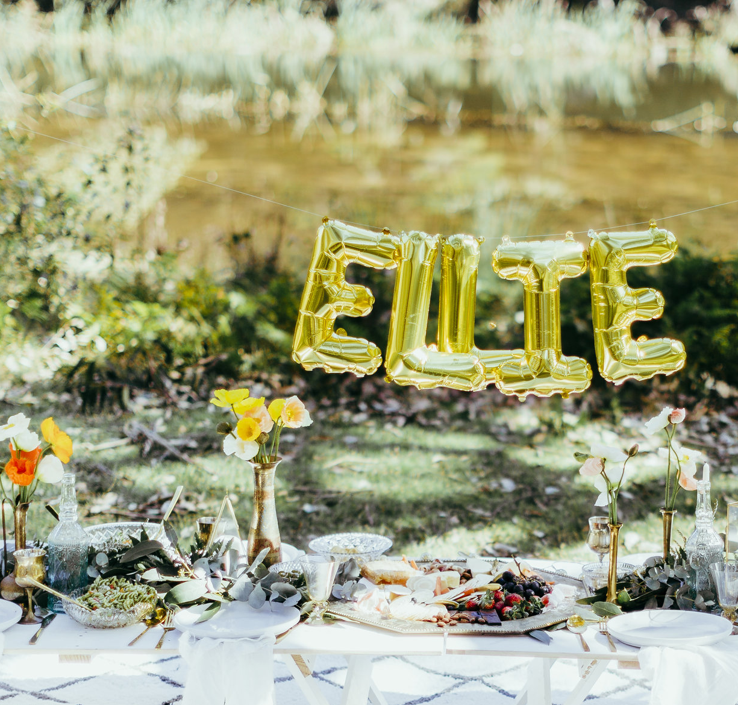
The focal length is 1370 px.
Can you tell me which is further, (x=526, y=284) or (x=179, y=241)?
(x=179, y=241)

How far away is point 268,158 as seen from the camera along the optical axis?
26.1 ft

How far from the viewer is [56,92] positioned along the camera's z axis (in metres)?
8.20

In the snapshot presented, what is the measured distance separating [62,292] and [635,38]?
3.77m

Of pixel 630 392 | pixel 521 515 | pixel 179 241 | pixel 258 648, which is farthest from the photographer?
pixel 179 241

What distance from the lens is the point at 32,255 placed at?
279 inches

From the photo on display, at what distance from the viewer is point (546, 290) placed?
3.30m

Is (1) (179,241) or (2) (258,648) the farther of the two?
(1) (179,241)

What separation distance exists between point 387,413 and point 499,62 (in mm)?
3010

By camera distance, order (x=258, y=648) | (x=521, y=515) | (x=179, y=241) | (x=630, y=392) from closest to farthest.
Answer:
1. (x=258, y=648)
2. (x=521, y=515)
3. (x=630, y=392)
4. (x=179, y=241)

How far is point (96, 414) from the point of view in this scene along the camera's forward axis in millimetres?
6376

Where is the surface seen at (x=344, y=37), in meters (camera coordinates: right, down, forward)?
(-0.16, -2.02, 8.72)

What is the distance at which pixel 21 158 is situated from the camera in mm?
7202

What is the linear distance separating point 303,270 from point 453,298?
4.02 m

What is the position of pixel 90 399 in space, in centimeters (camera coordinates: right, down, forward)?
(-126, 20, 644)

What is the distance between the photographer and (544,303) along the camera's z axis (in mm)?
3317

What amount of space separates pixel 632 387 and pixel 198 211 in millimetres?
2692

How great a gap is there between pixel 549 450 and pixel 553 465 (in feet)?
0.54

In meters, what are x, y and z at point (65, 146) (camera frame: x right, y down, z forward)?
(-1.67, -1.14, 7.66)

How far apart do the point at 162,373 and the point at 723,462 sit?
2615 mm

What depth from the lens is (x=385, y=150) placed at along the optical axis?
7.98 meters

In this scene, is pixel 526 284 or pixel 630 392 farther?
pixel 630 392

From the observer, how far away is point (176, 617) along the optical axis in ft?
10.3
